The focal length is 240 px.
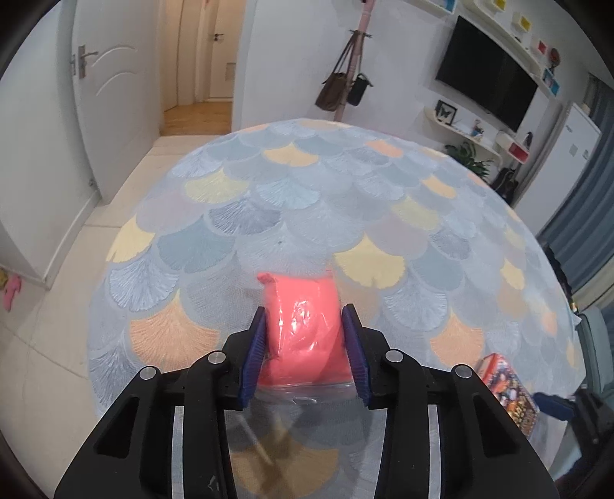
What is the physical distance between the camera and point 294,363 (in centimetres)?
9.6

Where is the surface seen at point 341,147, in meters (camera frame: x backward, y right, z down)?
(-0.271, 0.043, -0.133)

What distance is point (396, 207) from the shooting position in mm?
217

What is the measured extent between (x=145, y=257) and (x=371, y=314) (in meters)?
0.157

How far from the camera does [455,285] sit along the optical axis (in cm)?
17.0

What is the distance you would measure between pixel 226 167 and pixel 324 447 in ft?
0.766

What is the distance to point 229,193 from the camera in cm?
18.6

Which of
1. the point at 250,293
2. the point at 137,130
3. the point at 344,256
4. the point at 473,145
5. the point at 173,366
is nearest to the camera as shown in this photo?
the point at 173,366

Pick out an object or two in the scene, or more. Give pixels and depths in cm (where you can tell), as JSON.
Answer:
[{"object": "plant", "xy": [467, 157], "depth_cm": 151.0}, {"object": "round table", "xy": [307, 200], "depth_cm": 19.6}, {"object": "red plastic packet", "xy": [303, 326], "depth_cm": 10.2}, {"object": "wall TV", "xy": [487, 88]}]

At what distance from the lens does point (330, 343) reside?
10.2 cm

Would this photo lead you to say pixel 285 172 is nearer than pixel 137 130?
Yes

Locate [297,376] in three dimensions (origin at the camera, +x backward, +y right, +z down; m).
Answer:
(-0.096, -0.004, 0.055)

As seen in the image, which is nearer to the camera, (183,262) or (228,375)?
(228,375)

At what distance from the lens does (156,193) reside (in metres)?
0.175

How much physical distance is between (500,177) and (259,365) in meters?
2.758

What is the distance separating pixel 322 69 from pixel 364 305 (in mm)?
1601

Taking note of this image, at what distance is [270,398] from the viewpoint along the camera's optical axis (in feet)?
0.331

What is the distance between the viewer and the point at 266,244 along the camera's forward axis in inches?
6.35
